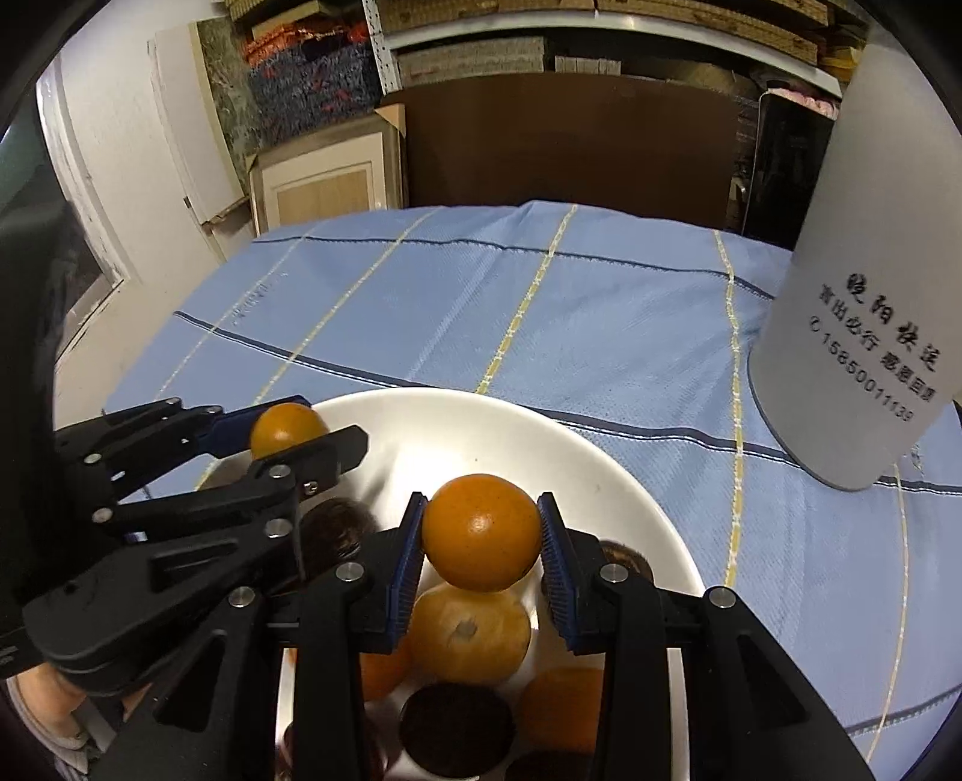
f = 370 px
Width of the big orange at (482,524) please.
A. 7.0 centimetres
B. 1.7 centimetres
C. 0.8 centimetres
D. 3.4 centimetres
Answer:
D
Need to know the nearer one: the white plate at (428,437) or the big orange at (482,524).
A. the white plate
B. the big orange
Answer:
B
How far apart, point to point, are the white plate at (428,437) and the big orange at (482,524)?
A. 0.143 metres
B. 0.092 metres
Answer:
B
